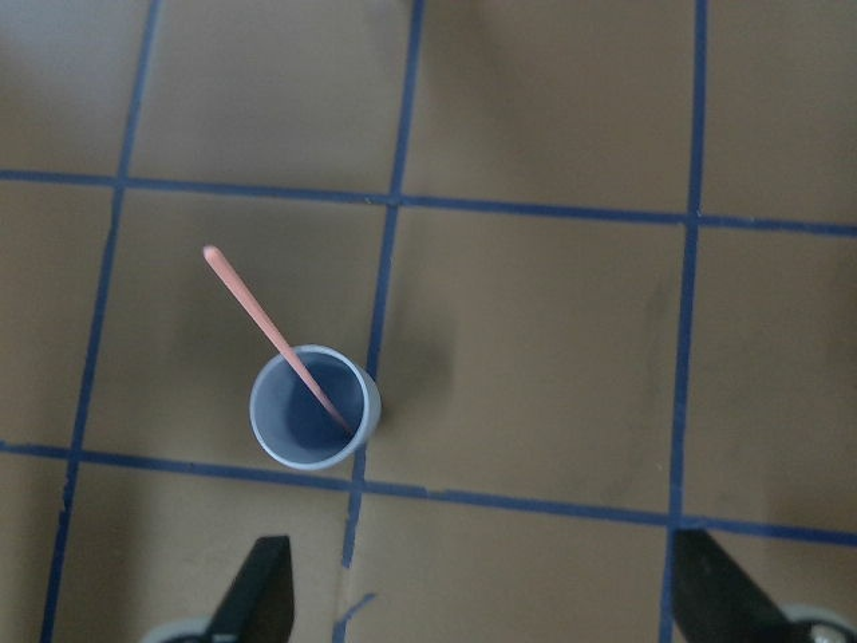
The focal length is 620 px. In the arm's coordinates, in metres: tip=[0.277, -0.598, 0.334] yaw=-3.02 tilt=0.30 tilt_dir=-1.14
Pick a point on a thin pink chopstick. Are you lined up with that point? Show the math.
Thin pink chopstick: at (272, 331)
Going straight down, the gripper lands at: (489, 478)
Offset right in the picture: about -0.121 m
Offset up in the picture: about 0.091 m
Picture right, in the arm's axes = (cos(yaw), sin(yaw)) = (cos(-3.02), sin(-3.02)) = (-0.993, -0.121)
Picture up, in the arm's axes = (-sin(yaw), cos(yaw)) = (0.121, -0.993)
Move = offset right * picture right + offset up * picture up = -0.121 * (-0.993, -0.121) + 0.091 * (0.121, -0.993) = (0.131, -0.076) m
New position = tip + move = (0.277, -0.598) + (0.131, -0.076) = (0.408, -0.674) m
Distance to move = sqrt(0.131^2 + (-0.076)^2) = 0.151 m
Lined up (within 0.02 m)? 0.151 >= 0.02, so no
